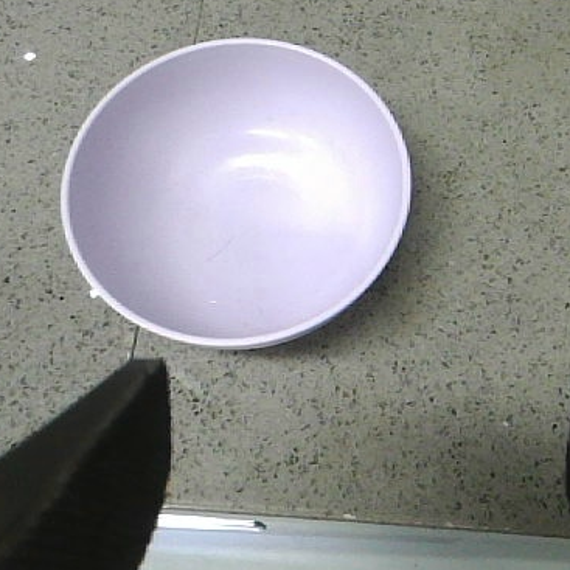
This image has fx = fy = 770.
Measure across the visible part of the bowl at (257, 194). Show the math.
Actual size ≈ 13.4 cm
Edge pixels: (61, 194), (409, 194)
Apparent size = 409 - 61 = 348 px
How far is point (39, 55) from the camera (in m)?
0.394
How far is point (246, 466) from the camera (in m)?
0.313
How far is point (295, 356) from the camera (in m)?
0.330
